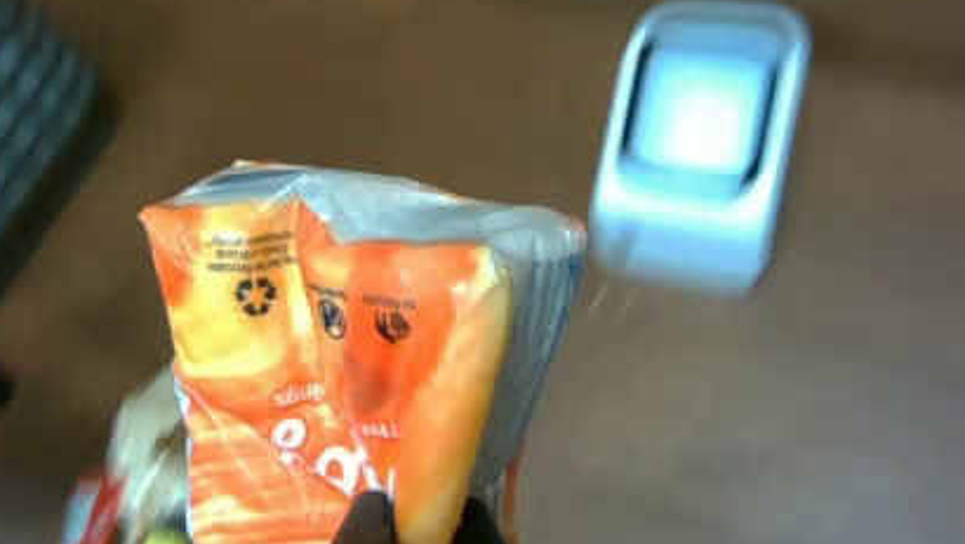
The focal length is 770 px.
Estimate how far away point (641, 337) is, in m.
0.430
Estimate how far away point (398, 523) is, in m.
0.082
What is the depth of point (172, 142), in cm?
62.6
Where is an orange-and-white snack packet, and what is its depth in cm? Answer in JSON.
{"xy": [415, 297], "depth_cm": 8.6}
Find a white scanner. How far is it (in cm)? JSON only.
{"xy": [697, 151], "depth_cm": 38.6}
